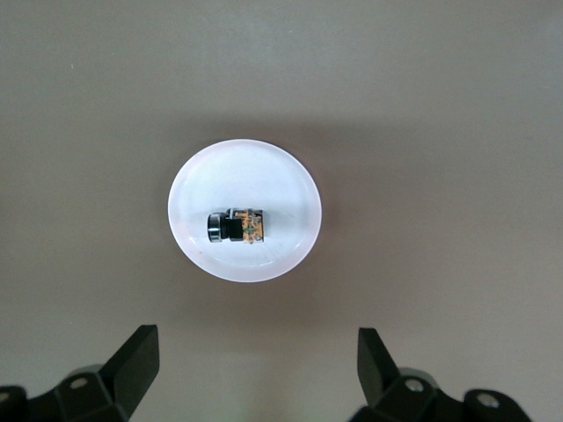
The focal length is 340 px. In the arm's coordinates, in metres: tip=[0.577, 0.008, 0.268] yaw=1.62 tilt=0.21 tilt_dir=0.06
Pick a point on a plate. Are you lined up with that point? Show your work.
Plate: at (281, 185)
Spot straight below the gripper: (271, 190)
Gap right in the image: about 0.012 m
Gap up in the image: about 0.006 m
Image right, in the arm's axes = (cos(yaw), sin(yaw)) = (cos(1.62), sin(1.62)) = (-0.049, 0.999)
Image up, in the arm's axes = (-sin(yaw), cos(yaw)) = (-0.999, -0.049)
Move = gap right * image right + gap up * image up = 0.012 * (-0.049, 0.999) + 0.006 * (-0.999, -0.049) = (-0.007, 0.012) m
Target = tip + move = (0.577, 0.008) + (-0.007, 0.012) = (0.570, 0.020) m
Length of the move = sqrt((-0.007)^2 + 0.012^2) = 0.014 m
Lined up (within 0.02 m)? 0.014 < 0.02, so yes
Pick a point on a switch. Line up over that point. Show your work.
Switch: at (237, 227)
Spot straight below the gripper: (271, 190)
Gap right in the image: about -0.041 m
Gap up in the image: about -0.038 m
Image right, in the arm's axes = (cos(yaw), sin(yaw)) = (cos(1.62), sin(1.62)) = (-0.049, 0.999)
Image up, in the arm's axes = (-sin(yaw), cos(yaw)) = (-0.999, -0.049)
Move = gap right * image right + gap up * image up = -0.041 * (-0.049, 0.999) + (-0.038) * (-0.999, -0.049) = (0.040, -0.039) m
Target = tip + move = (0.577, 0.008) + (0.040, -0.039) = (0.617, -0.031) m
Length of the move = sqrt(0.040^2 + (-0.039)^2) = 0.056 m
Lined up already (within 0.02 m)? 0.056 >= 0.02, so no
